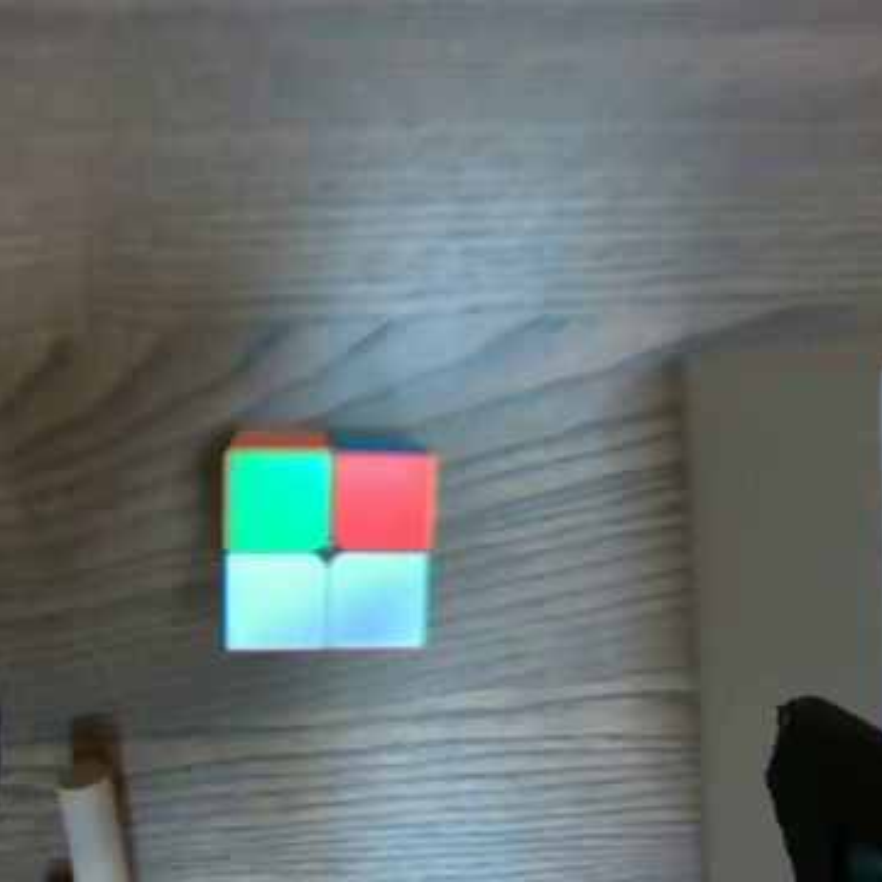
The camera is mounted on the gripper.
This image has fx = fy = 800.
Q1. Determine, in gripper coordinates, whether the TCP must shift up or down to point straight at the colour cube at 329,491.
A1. down

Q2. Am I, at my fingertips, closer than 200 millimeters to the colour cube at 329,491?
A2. yes

